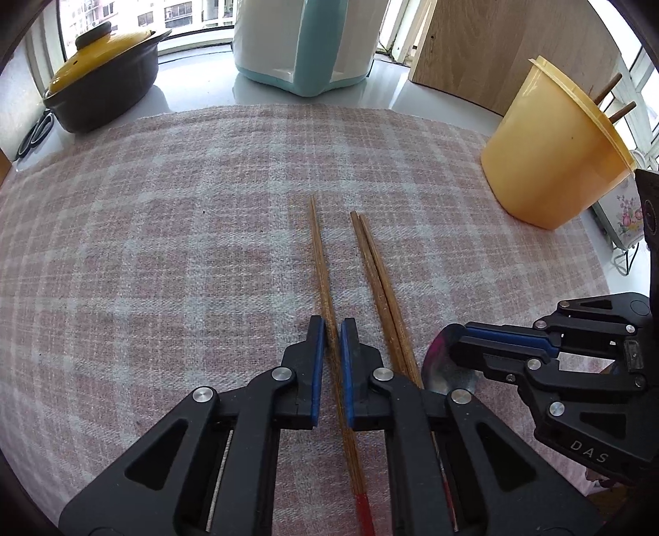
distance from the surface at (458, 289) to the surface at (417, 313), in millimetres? It's about 38 mm.
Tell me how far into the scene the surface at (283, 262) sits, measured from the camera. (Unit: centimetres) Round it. It's 14 cm away.
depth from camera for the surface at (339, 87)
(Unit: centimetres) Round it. The surface at (339, 87) sits about 23 cm away.
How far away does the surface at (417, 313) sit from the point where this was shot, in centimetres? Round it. Roughly 14 cm from the viewpoint.
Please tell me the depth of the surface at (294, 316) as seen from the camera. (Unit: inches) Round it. Around 5 in.
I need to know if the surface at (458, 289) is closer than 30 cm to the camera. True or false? True.
